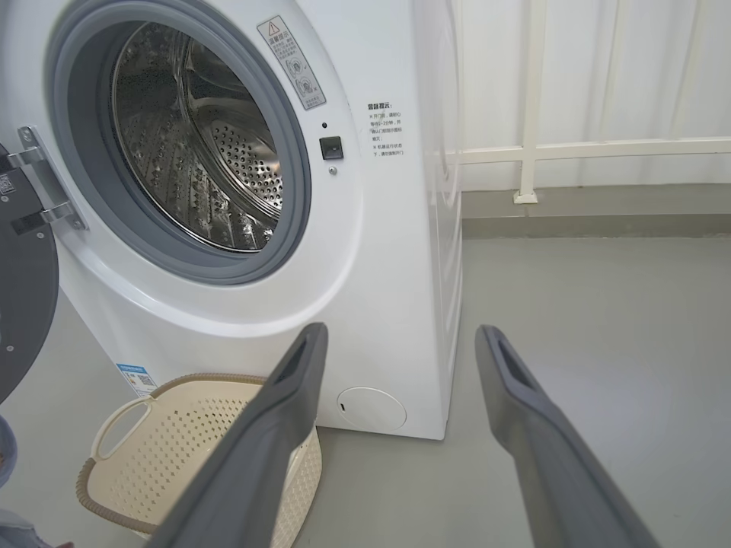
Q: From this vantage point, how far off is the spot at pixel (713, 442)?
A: About 0.473 m from the camera.
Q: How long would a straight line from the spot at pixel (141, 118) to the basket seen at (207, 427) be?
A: Close to 0.468 m.
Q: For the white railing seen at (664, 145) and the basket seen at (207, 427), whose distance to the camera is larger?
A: I think the white railing.
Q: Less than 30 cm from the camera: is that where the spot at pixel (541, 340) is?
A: No
